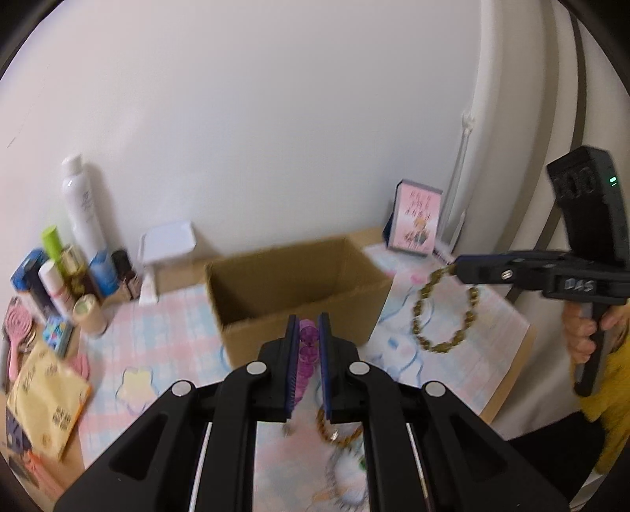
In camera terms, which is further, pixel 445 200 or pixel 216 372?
pixel 445 200

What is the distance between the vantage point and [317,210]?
503 millimetres

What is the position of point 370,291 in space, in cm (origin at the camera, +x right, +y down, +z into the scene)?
(5.8, 2.8, 22.7)

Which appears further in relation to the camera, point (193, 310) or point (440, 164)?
point (440, 164)

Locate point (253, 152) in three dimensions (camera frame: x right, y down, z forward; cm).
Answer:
(-9.5, -18.4, 37.2)

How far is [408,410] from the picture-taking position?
0.06 m

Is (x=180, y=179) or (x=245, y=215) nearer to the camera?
(x=180, y=179)

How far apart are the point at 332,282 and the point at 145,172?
13.23 inches

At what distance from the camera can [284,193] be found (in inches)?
17.53

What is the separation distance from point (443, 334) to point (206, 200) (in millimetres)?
451

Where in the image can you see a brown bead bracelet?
(441, 311)

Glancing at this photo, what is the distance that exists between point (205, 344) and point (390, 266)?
0.37m

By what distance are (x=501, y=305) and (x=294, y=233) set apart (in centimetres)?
49.8

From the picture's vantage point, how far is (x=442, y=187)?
2.253 feet

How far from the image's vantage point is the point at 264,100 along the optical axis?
0.32 m

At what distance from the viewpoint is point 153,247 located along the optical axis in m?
0.31

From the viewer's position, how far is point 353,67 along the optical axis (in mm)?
348

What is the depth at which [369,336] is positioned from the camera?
28.9 centimetres
